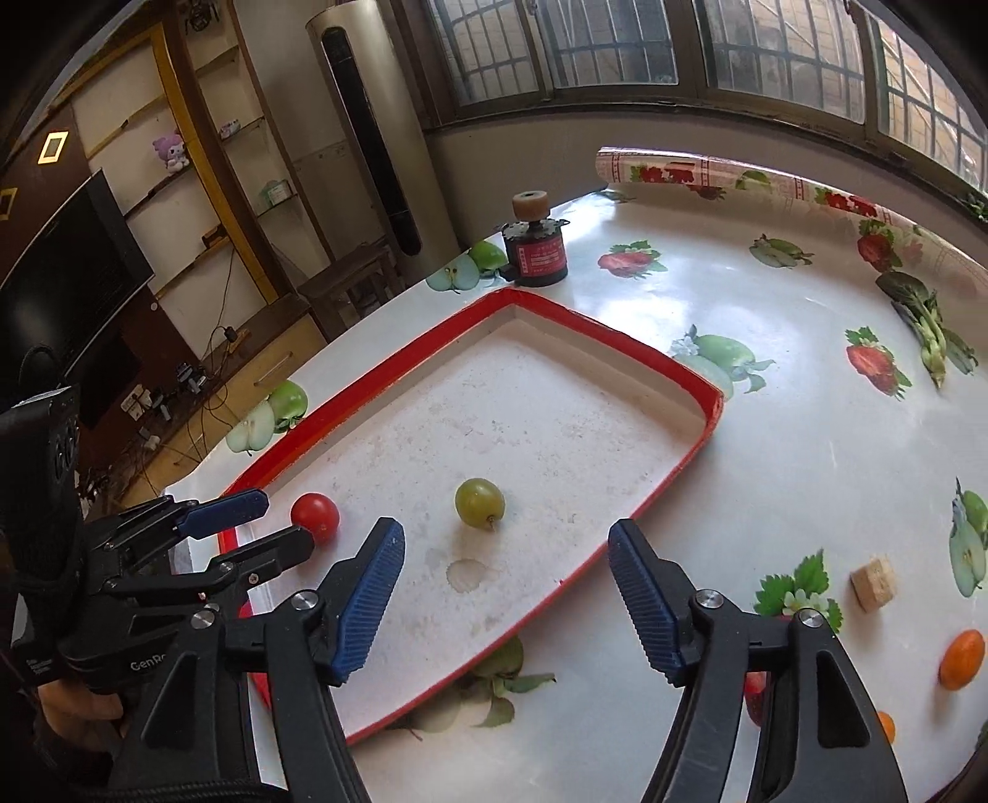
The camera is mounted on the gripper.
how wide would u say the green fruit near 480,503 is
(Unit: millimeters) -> About 27 mm.
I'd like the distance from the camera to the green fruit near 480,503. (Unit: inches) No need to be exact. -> About 7 in.
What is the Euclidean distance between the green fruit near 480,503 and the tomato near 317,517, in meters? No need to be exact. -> About 0.10 m.
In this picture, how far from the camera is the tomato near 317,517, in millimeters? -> About 202 mm.
